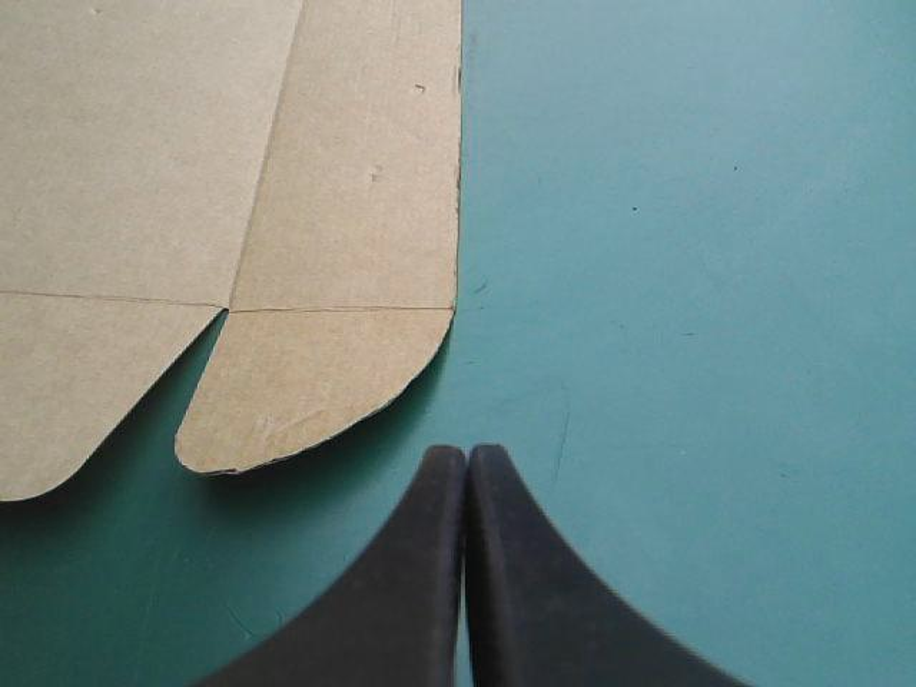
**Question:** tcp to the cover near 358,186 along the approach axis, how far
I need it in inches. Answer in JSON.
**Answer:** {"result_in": 9.4}

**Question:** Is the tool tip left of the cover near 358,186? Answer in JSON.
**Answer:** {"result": false}

